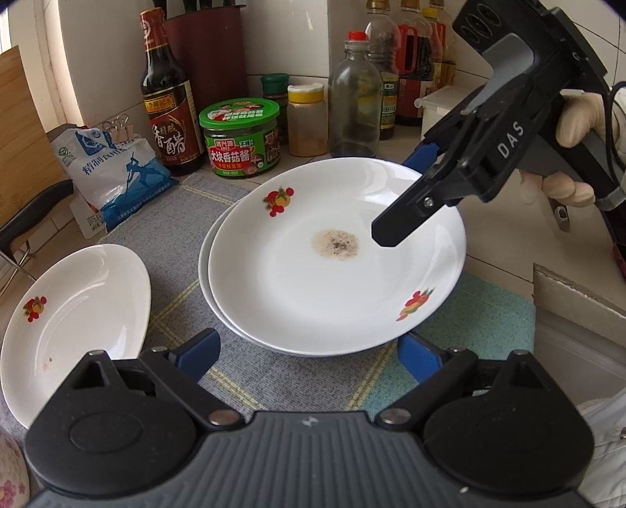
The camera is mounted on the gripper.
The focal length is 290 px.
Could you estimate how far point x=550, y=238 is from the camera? approx. 26 cm
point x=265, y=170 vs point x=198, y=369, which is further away point x=265, y=170
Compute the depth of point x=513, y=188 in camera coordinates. approx. 34 cm
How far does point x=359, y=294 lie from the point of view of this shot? approx. 19 cm
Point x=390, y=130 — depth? approx. 42 cm
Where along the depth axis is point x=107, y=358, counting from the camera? approx. 8 cm
